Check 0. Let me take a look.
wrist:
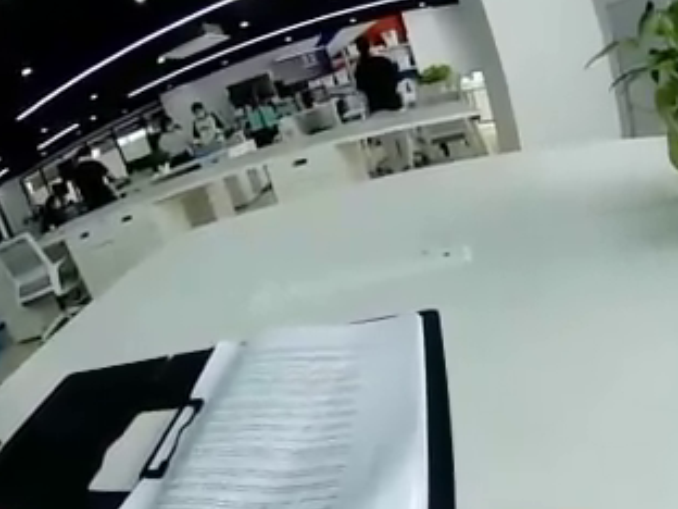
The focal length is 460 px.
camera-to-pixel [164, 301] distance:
71 centimetres
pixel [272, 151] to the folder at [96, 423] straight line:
264 centimetres
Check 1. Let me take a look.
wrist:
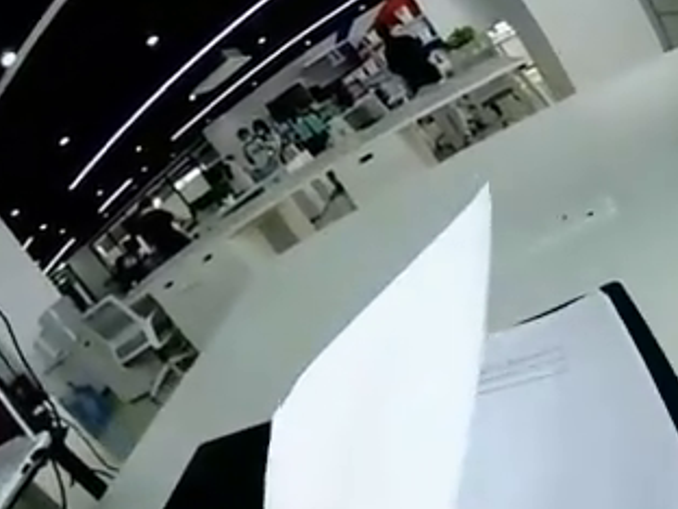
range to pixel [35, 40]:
234 centimetres
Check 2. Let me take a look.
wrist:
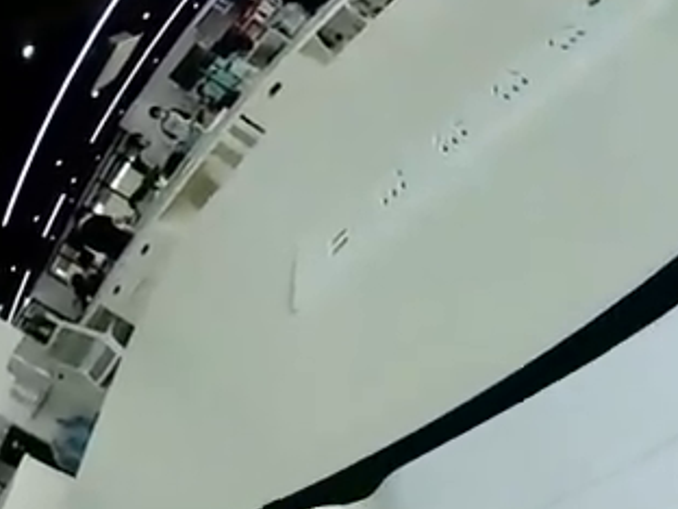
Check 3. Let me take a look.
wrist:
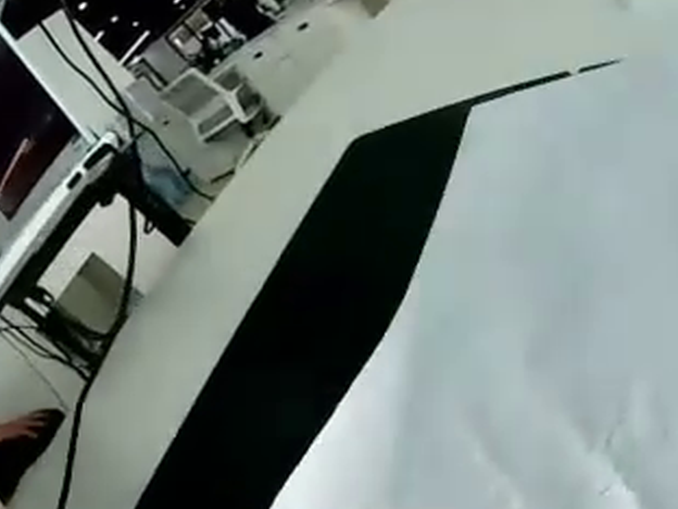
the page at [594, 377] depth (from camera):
11 centimetres
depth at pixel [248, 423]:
19 centimetres
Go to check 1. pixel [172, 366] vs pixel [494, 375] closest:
pixel [494, 375]
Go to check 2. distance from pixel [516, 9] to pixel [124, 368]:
62 centimetres
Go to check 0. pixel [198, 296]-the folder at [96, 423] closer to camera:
the folder at [96, 423]
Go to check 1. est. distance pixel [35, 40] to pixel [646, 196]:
329 centimetres
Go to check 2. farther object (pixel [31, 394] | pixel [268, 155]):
pixel [31, 394]
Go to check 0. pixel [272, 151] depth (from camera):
289 centimetres
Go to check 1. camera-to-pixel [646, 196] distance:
41 centimetres
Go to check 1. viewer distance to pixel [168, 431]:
61 centimetres
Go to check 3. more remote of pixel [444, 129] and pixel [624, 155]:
pixel [444, 129]
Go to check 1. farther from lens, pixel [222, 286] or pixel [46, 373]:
pixel [46, 373]
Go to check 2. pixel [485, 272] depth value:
15 centimetres
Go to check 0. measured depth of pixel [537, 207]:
65 centimetres
